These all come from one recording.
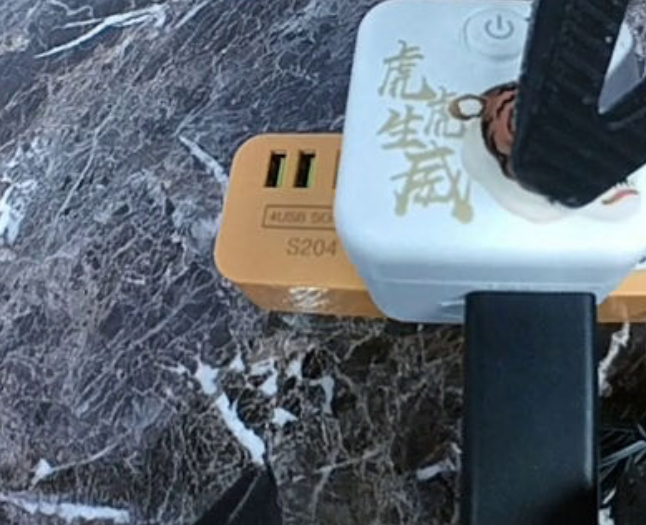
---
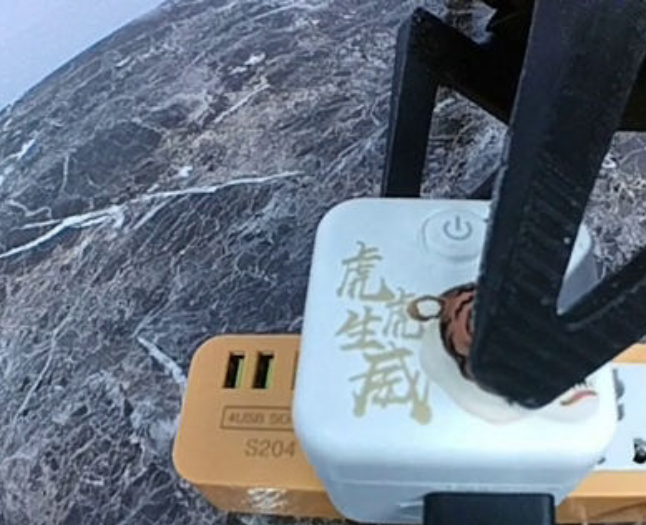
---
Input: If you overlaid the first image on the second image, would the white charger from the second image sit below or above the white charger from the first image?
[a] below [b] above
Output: a
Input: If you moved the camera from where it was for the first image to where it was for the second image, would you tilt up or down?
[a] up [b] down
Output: a
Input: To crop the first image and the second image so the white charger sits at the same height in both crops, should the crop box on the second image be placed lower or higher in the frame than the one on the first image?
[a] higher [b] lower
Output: b
